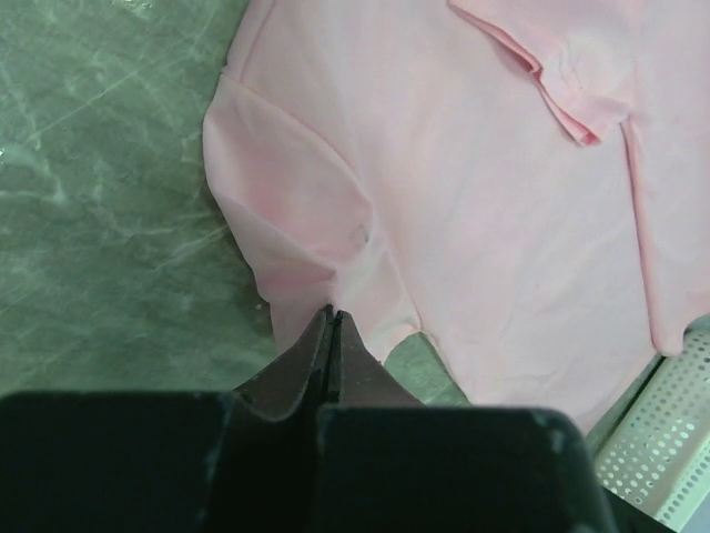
Q: how far past the point at [113, 18] is the point at [625, 490], depth-wise
A: 14.8 inches
Q: how far past the point at [531, 77] is the point at [647, 269], depth-wise
A: 7.0 inches
Q: how far past the point at [123, 510] is the point at [164, 184], depth-wise
A: 5.5 inches
Q: Is the separation between the point at [602, 119] and the camera under 20 inches? Write 1 for yes and 0 for no.
A: 1
